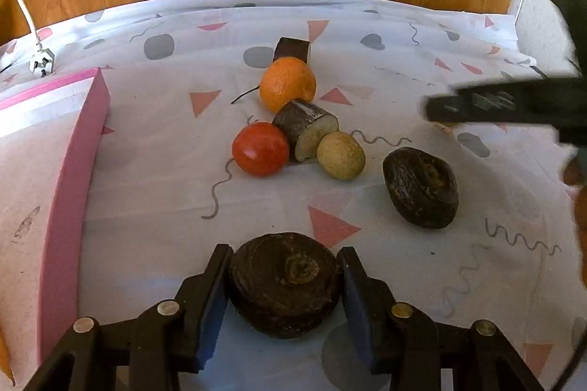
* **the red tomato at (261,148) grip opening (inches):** 1
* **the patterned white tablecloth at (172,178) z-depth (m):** 0.15
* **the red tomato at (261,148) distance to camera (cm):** 15
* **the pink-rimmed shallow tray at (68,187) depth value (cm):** 11
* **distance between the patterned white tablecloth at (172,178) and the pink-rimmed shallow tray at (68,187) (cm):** 6
